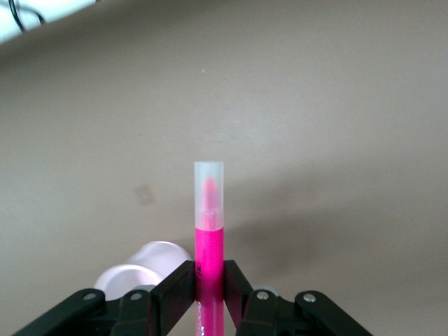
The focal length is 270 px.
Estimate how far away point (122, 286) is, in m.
0.346
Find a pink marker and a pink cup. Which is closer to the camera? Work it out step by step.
Pink marker: pixel (209, 241), depth ≈ 14.0 cm
Pink cup: pixel (143, 269), depth ≈ 30.6 cm
Depths: 14.0 < 30.6
Closer: pink marker
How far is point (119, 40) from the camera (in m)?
0.376
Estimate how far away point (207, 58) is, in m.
0.362
